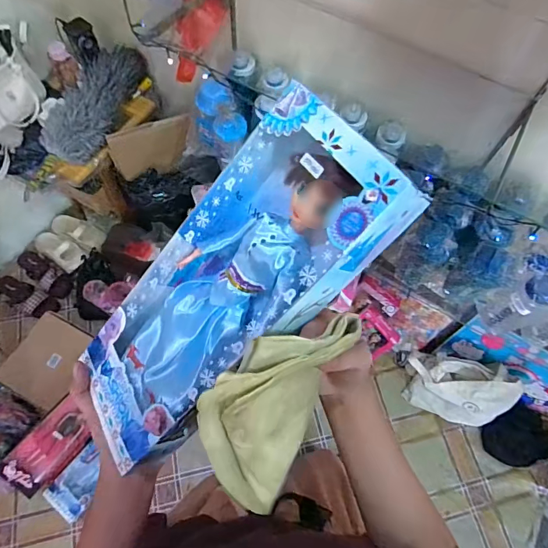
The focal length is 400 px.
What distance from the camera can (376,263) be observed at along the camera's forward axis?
1.155 metres

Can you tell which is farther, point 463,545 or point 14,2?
point 463,545

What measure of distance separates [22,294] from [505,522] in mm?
1793

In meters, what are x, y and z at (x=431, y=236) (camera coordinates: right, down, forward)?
(0.310, -0.074, 0.792)

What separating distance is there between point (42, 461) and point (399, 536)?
120.8cm

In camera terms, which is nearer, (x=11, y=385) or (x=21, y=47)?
(x=21, y=47)

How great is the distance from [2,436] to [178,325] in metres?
1.171

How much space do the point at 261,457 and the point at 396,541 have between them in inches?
6.18

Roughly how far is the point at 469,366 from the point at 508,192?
1.887 feet

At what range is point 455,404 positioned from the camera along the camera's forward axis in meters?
1.251

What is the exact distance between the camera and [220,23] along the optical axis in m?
0.901

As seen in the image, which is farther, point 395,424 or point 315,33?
point 395,424

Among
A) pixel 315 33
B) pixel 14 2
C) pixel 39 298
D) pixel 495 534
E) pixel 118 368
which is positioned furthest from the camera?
pixel 39 298

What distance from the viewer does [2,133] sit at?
1080mm

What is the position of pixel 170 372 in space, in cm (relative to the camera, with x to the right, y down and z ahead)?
(-8.5, 8.1, 33.0)

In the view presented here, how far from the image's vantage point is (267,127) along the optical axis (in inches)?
11.48

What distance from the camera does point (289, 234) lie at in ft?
0.979

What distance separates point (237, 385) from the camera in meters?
0.249

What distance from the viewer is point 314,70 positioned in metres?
0.941

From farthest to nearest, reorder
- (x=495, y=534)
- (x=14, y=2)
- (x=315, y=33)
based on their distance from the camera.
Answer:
(x=495, y=534)
(x=14, y=2)
(x=315, y=33)

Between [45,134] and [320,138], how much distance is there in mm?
1077

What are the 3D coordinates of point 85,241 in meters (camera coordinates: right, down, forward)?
(-0.726, -0.124, 1.544)

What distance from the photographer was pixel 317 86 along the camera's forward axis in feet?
3.166
